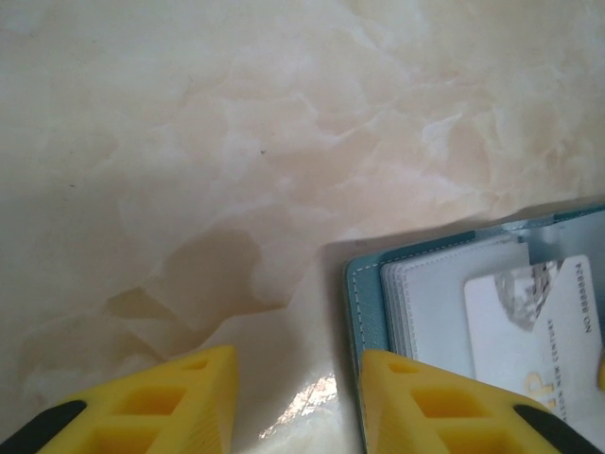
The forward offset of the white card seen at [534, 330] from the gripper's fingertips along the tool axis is 29 mm.
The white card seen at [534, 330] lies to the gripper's right.
